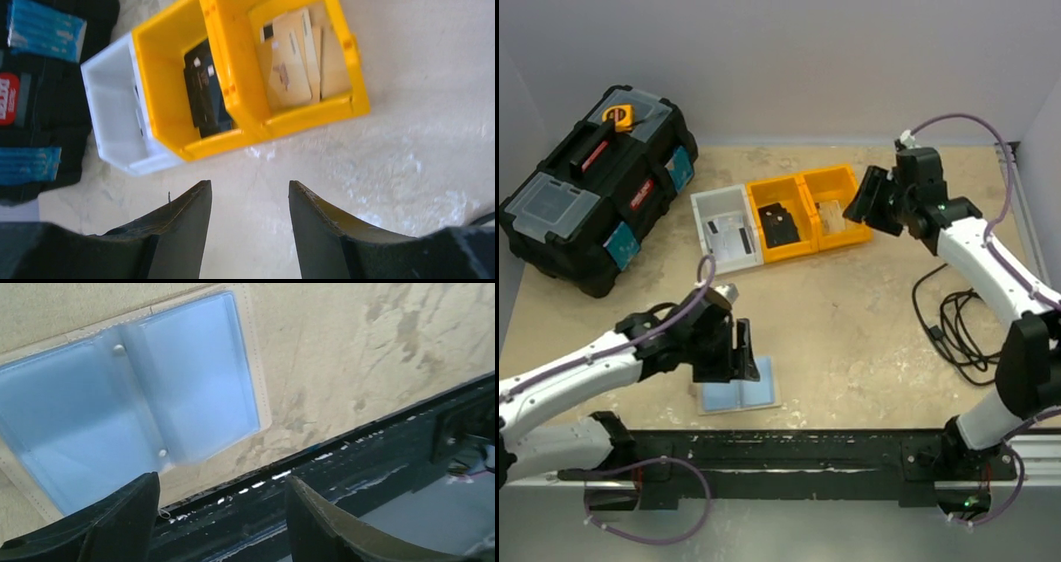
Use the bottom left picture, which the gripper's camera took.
How much further along its pointing direction must the tool tip go to reach the level of the card holder at (118, 398)? Give it in cm.
=> Approximately 5 cm
How much further along its pointing direction must the tool tip go to reach the level of the black frame rail at (365, 470)? Give it in cm.
=> Approximately 11 cm
State whether the black frame rail at (365, 470) appears left or right of the gripper.
=> Right
